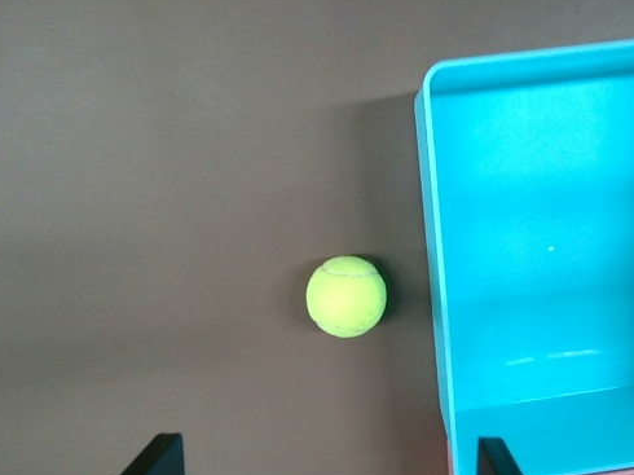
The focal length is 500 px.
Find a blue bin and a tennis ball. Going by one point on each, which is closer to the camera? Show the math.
Blue bin: pixel (572, 238), depth ≈ 44.7 cm
Tennis ball: pixel (347, 297), depth ≈ 38.8 cm
Compare the depths: 38.8 < 44.7
Closer to the camera: tennis ball
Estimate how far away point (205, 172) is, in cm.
41.2
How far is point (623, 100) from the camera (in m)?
0.42
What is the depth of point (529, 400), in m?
0.48
